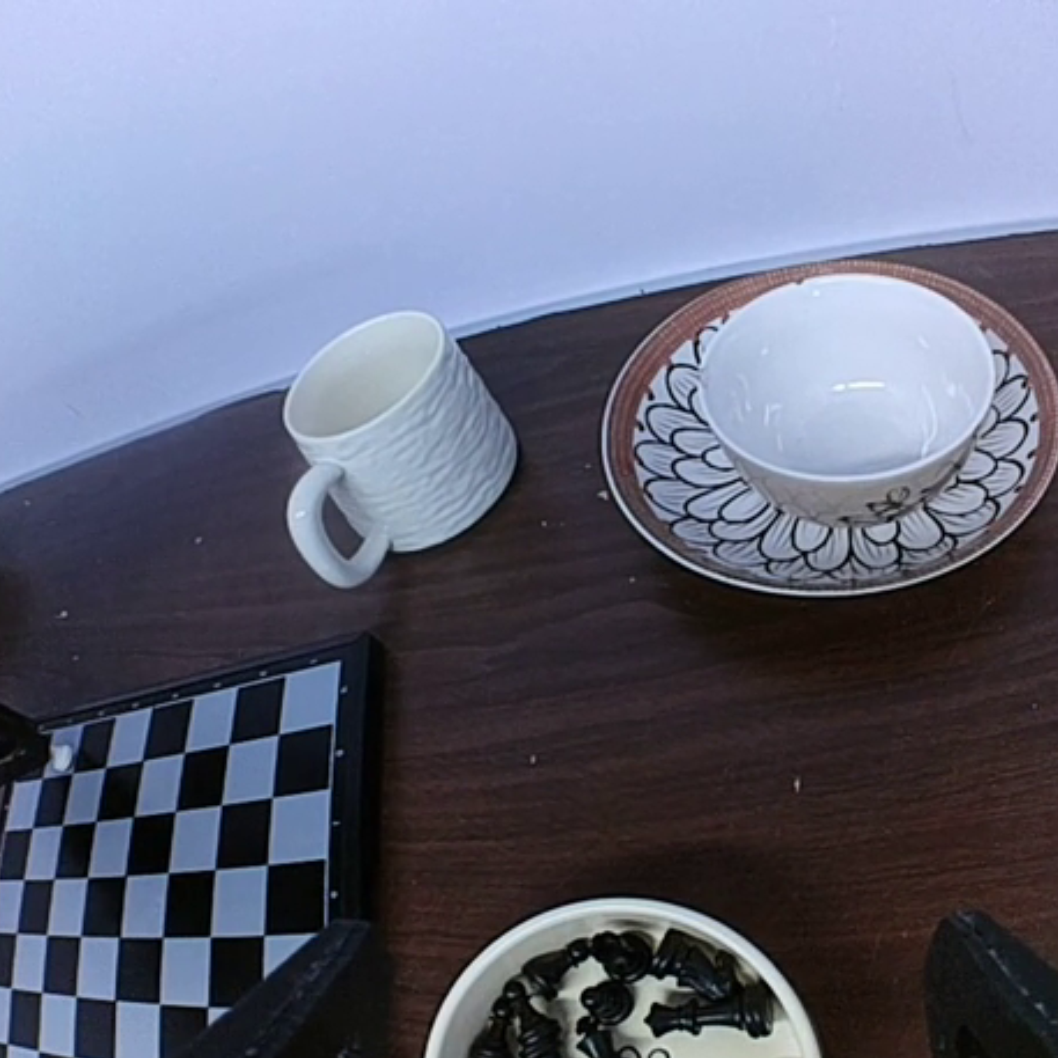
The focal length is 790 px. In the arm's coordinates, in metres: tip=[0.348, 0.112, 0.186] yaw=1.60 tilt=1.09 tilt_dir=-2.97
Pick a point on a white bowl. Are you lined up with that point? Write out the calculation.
White bowl: pixel (848, 383)
Going straight down, the gripper lands at: (783, 1022)
Error right in the image ≈ 0.054 m
Error up in the image ≈ 0.252 m
Image right, in the arm's axes = (cos(yaw), sin(yaw)) = (cos(1.60), sin(1.60)) = (-0.029, 1.000)
Image up, in the arm's axes = (-sin(yaw), cos(yaw)) = (-1.000, -0.029)
Move = error right × image right + error up × image up = 0.054 × (-0.029, 1.000) + 0.252 × (-1.000, -0.029) = (-0.254, 0.047) m
New position = tip + move = (0.348, 0.112) + (-0.254, 0.047) = (0.094, 0.159) m
Length of the move = √((-0.254)² + 0.047²) = 0.258 m
Lined up (within 0.02 m)? 0.258 ≥ 0.02, so no
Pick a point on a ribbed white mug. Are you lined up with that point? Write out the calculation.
Ribbed white mug: pixel (406, 438)
Going straight down, the gripper lands at: (783, 1022)
Error right in the image ≈ -0.143 m
Error up in the image ≈ 0.238 m
Image right, in the arm's axes = (cos(yaw), sin(yaw)) = (cos(1.60), sin(1.60)) = (-0.029, 1.000)
Image up, in the arm's axes = (-sin(yaw), cos(yaw)) = (-1.000, -0.029)
Move = error right × image right + error up × image up = -0.143 × (-0.029, 1.000) + 0.238 × (-1.000, -0.029) = (-0.234, -0.150) m
New position = tip + move = (0.348, 0.112) + (-0.234, -0.150) = (0.114, -0.038) m
Length of the move = √((-0.234)² + (-0.150)²) = 0.278 m
Lined up (within 0.02 m)? 0.278 ≥ 0.02, so no
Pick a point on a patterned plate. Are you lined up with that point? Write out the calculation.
Patterned plate: pixel (677, 487)
Going straight down, the gripper lands at: (783, 1022)
Error right in the image ≈ -0.030 m
Error up in the image ≈ 0.227 m
Image right, in the arm's axes = (cos(yaw), sin(yaw)) = (cos(1.60), sin(1.60)) = (-0.029, 1.000)
Image up, in the arm's axes = (-sin(yaw), cos(yaw)) = (-1.000, -0.029)
Move = error right × image right + error up × image up = -0.030 × (-0.029, 1.000) + 0.227 × (-1.000, -0.029) = (-0.226, -0.037) m
New position = tip + move = (0.348, 0.112) + (-0.226, -0.037) = (0.122, 0.075) m
Length of the move = √((-0.226)² + (-0.037)²) = 0.229 m
Lined up (within 0.02 m)? 0.229 ≥ 0.02, so no
